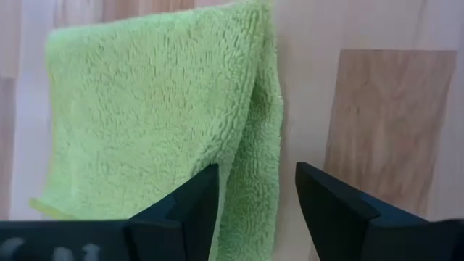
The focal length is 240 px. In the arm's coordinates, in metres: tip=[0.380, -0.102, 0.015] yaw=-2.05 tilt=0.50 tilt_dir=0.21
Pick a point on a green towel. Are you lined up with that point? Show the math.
Green towel: at (168, 106)
Spot straight below the gripper: (263, 169)
Error right in the image ~ -0.056 m
Error up in the image ~ 0.036 m
Image right, in the arm's axes = (cos(yaw), sin(yaw)) = (cos(-2.05), sin(-2.05)) = (-0.461, -0.887)
Image up, in the arm's axes = (-sin(yaw), cos(yaw)) = (0.887, -0.461)
Move = error right * image right + error up * image up = -0.056 * (-0.461, -0.887) + 0.036 * (0.887, -0.461) = (0.058, 0.033) m
Goal = tip + move = (0.380, -0.102) + (0.058, 0.033) = (0.438, -0.069) m
Length of the move = sqrt(0.058**2 + 0.033**2) = 0.067 m
Lined up (within 0.02 m)? 0.067 >= 0.02, so no
